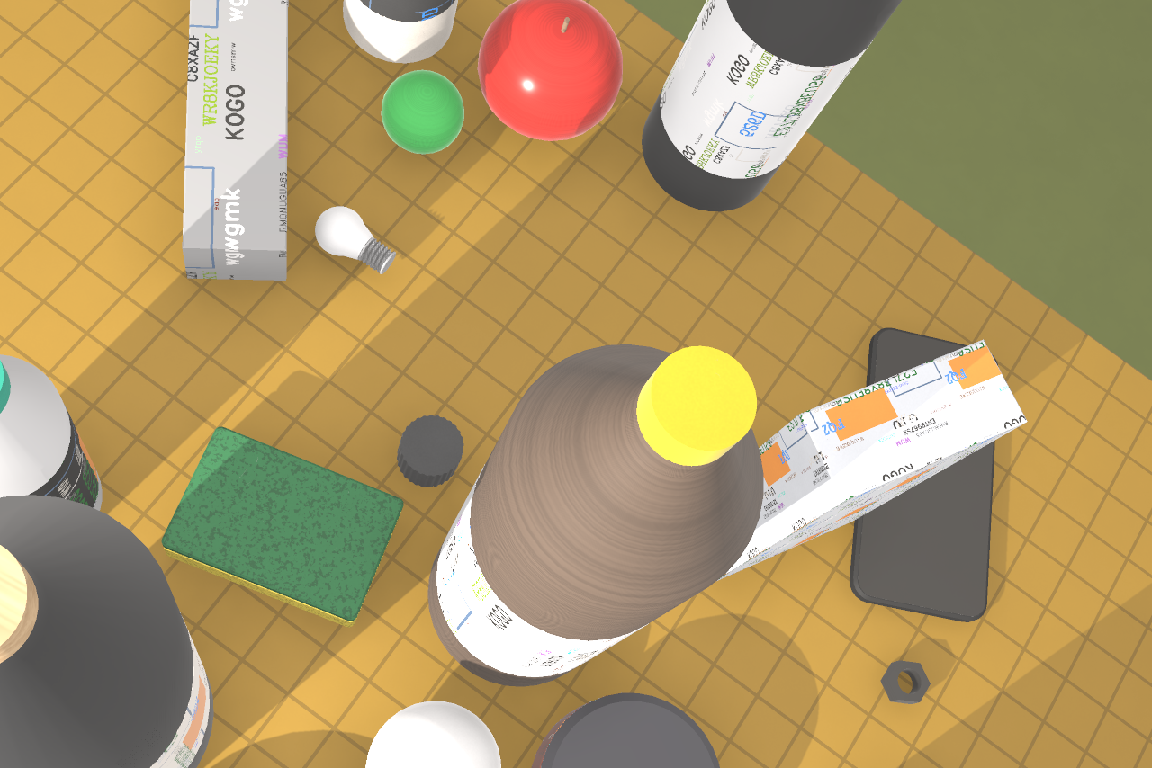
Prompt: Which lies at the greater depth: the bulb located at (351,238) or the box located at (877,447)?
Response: The bulb.

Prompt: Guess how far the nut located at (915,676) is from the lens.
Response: Around 68.2 centimeters.

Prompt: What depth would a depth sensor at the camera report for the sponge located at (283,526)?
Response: Around 62.3 centimeters.

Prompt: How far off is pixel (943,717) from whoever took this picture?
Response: Around 68.5 centimeters.

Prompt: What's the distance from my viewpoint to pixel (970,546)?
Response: Around 70.8 centimeters.

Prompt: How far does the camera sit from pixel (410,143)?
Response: Around 69.8 centimeters.

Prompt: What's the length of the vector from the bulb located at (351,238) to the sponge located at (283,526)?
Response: Around 15.0 centimeters.

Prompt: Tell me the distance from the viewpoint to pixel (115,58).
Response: Around 70.7 centimeters.

